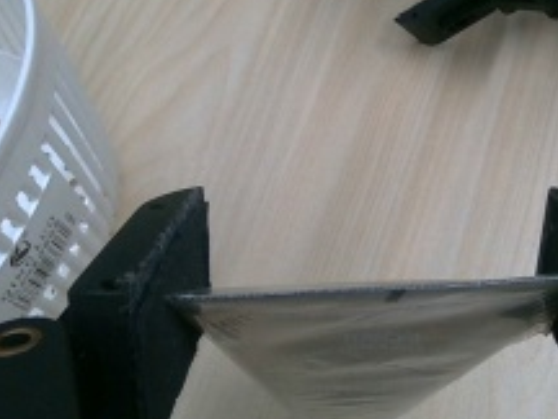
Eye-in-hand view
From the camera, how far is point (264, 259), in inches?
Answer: Estimated at 9.0 in.
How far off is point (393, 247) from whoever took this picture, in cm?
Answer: Roughly 22.9 cm from the viewpoint.
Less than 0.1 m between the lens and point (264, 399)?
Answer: No
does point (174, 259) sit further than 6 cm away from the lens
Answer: Yes
